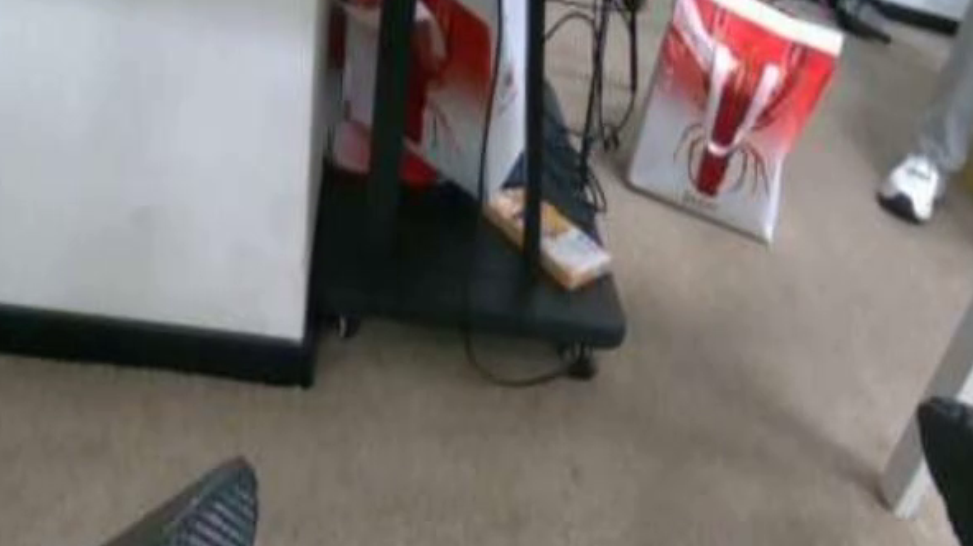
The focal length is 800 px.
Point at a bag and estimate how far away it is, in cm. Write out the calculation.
Pixel: (743, 74)
Opposite edges: (653, 76), (799, 130)
Span in pixels = sqrt((799 - 653)^2 + (130 - 76)^2) = 156 px
True span: about 26.9 cm
Distance = focal length * true span / span in pixels = 800 * 26.9 / 156 = 137.9 cm
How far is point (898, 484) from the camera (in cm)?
107.7
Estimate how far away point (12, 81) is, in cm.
76.7
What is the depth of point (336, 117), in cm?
116.8
